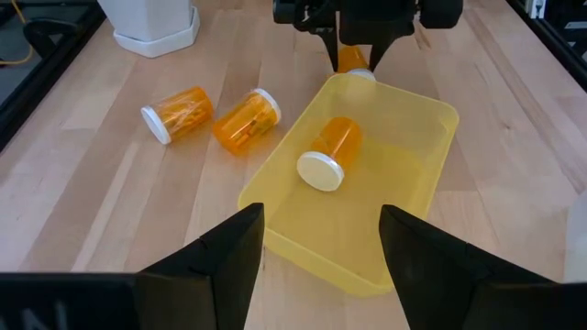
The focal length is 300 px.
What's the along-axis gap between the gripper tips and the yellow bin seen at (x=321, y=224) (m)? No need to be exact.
0.15 metres

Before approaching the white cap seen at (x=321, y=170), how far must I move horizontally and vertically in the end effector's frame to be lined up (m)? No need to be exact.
right: 0.01 metres and down: 0.04 metres

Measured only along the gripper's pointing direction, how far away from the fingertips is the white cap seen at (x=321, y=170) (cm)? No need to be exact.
16 centimetres

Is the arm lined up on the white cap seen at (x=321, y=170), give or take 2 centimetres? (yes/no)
no

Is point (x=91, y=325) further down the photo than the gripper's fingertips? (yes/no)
yes

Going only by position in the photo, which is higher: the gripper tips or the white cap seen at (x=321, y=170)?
the white cap seen at (x=321, y=170)

